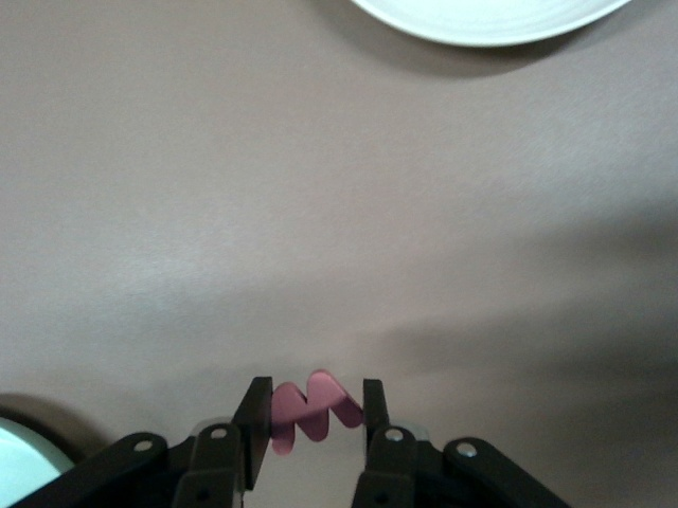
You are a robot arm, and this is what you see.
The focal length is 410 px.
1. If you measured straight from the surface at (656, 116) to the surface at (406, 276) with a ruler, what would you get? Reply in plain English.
About 5.7 inches, straight-line.
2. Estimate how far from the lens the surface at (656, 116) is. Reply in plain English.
7.8 inches or so.
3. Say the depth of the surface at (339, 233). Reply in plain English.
Estimated at 8.8 inches.
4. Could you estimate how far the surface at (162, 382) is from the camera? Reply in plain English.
Its depth is about 9.6 inches.
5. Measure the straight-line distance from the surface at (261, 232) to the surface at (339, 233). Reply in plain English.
Close to 1.7 inches.
